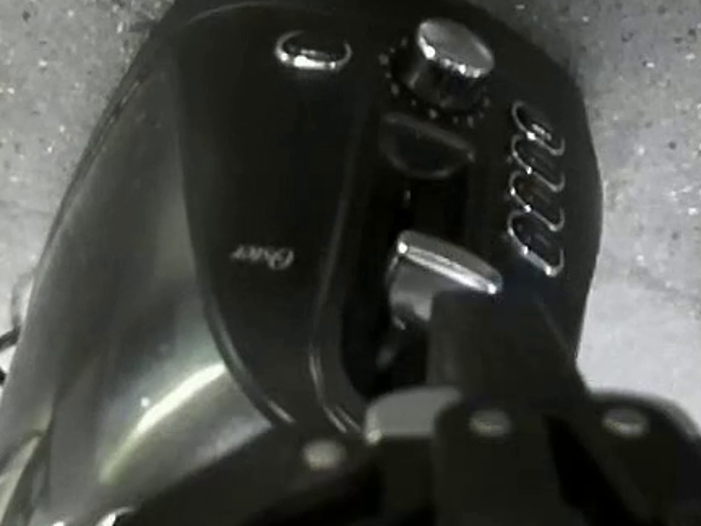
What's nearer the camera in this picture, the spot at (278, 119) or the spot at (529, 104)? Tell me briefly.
The spot at (278, 119) is closer to the camera.

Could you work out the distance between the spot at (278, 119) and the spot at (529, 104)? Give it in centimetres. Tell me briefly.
8.4 cm

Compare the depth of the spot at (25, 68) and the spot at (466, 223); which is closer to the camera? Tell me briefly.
It's the spot at (466, 223).

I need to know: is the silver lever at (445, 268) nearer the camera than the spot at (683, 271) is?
yes

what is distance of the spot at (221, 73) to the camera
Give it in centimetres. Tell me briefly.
31.9 cm.

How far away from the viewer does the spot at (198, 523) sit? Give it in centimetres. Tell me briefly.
10.8 cm, roughly.

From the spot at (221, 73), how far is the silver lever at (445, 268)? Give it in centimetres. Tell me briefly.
Roughly 9.4 cm.

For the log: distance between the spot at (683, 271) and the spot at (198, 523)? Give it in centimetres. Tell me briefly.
That's roughly 38.3 cm.

